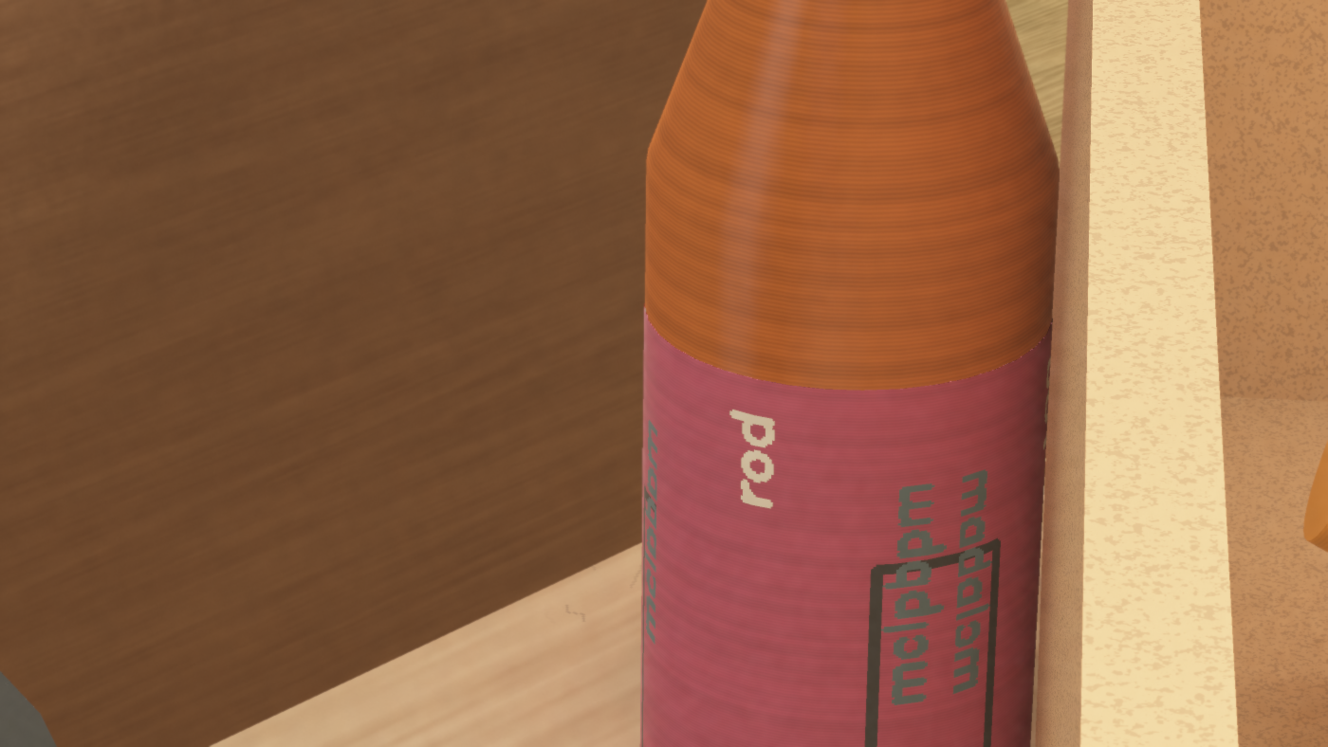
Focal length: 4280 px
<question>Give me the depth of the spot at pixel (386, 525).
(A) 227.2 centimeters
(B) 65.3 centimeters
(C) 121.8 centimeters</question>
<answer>C</answer>
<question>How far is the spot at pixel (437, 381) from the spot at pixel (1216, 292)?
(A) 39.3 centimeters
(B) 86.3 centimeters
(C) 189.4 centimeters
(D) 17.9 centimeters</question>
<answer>A</answer>
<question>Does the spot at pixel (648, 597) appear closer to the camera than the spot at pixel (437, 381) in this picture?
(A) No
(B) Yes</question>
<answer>B</answer>
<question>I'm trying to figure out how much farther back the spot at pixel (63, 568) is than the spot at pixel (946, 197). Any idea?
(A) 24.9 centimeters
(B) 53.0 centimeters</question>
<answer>B</answer>
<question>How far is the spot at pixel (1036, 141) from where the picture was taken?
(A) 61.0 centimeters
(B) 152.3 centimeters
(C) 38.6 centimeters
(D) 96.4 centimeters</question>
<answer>A</answer>
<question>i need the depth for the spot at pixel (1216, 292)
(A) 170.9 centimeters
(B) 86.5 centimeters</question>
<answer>B</answer>
